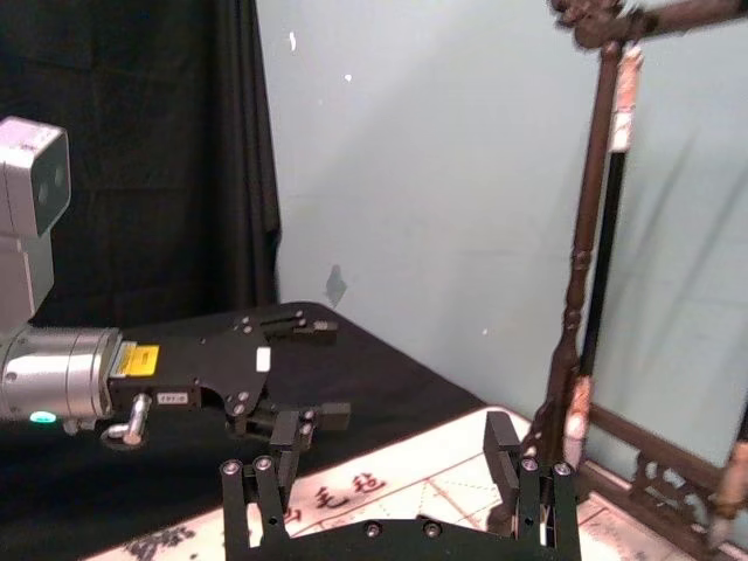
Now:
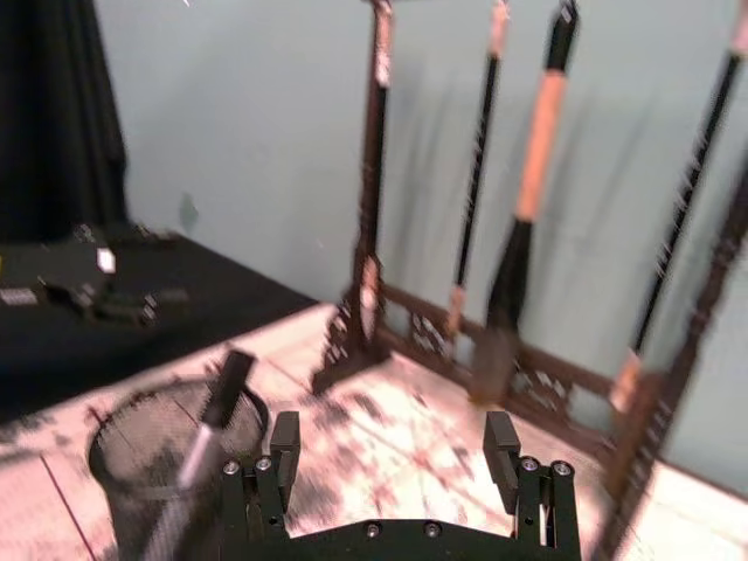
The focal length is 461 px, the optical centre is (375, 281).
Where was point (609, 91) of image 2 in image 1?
out of view
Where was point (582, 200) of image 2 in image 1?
out of view
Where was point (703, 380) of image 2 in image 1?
out of view
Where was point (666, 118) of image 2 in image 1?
out of view
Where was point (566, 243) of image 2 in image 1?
out of view
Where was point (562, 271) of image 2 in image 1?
out of view
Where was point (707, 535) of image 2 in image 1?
out of view
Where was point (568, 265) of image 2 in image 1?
out of view
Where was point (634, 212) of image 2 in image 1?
out of view
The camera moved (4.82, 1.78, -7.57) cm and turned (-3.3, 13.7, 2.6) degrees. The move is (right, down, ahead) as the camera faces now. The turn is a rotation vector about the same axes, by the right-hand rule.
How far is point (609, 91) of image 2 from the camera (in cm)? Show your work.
Same point in image 1: out of view, so can't triangulate
Estimated depth: about 35.5 cm
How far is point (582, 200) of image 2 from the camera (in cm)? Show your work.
Same point in image 1: out of view, so can't triangulate
Estimated depth: about 38.2 cm
